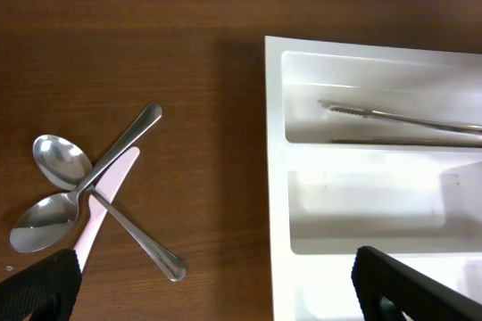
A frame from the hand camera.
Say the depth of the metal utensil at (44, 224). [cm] It's 26.5 centimeters away.
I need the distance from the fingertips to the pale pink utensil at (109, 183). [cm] My estimate: 22.5 centimeters.
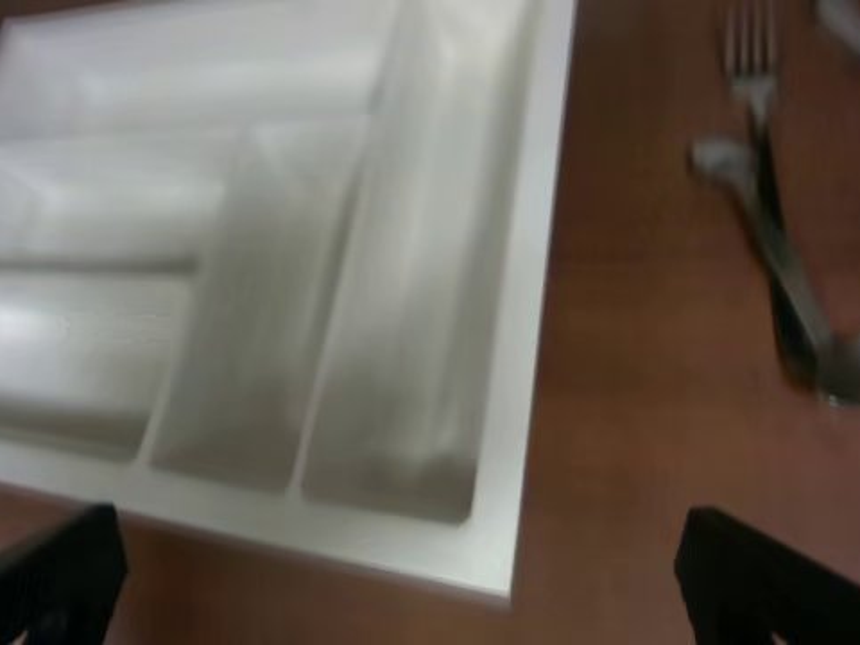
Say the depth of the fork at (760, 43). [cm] It's 31.2 centimeters away.
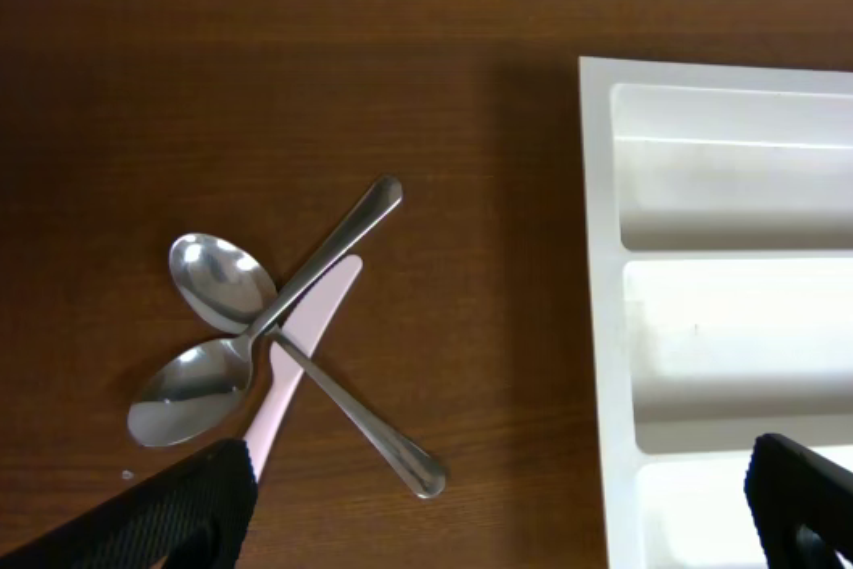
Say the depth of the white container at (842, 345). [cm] It's 32.6 centimeters away.
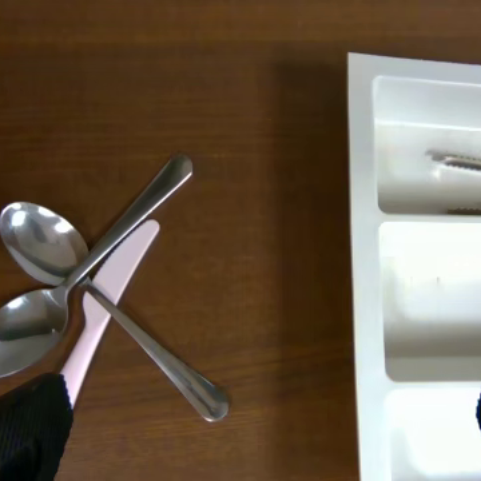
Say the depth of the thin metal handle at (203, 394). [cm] It's 28.4 centimeters away.
